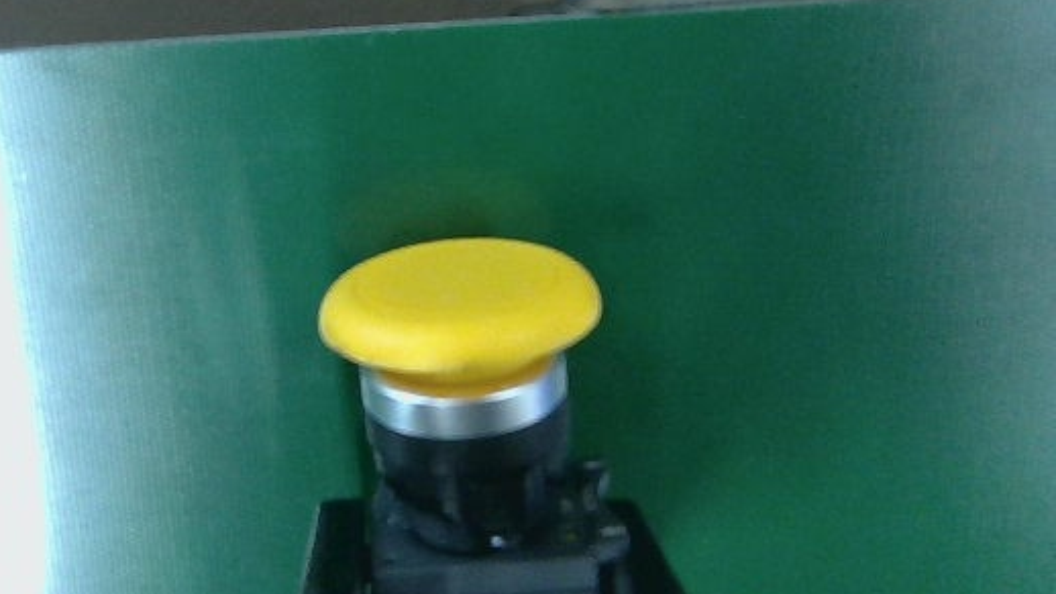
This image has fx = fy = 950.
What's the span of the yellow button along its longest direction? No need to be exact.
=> About 4cm.
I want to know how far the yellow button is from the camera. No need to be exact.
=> About 14cm.
